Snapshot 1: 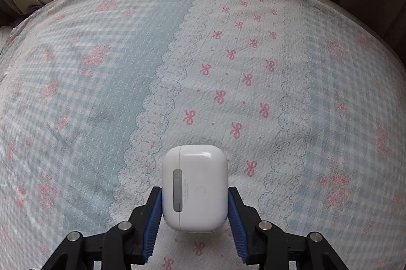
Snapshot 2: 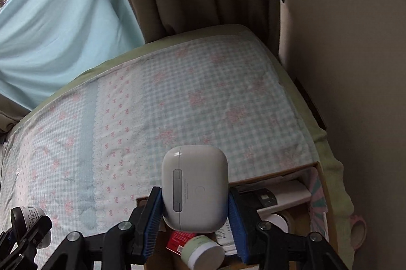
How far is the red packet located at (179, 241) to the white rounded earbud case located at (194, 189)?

The Euclidean distance from the red packet located at (179, 241) to the white rounded earbud case located at (194, 189) measures 24.3 cm.

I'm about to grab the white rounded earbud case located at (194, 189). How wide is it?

The white rounded earbud case located at (194, 189) has a width of 4.1 cm.

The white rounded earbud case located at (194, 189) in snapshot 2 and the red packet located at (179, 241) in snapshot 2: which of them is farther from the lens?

Measured from the camera, the farther of the white rounded earbud case located at (194, 189) in snapshot 2 and the red packet located at (179, 241) in snapshot 2 is the red packet.

